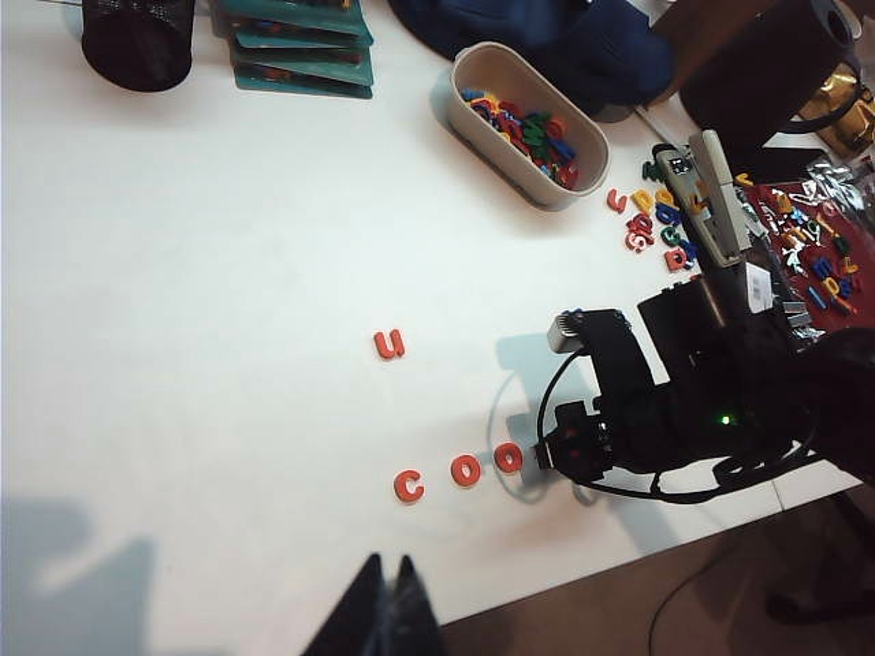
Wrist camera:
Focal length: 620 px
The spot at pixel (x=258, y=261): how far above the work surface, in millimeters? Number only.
0
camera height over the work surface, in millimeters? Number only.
466
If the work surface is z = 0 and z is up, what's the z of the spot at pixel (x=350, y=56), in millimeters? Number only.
16
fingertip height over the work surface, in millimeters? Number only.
368
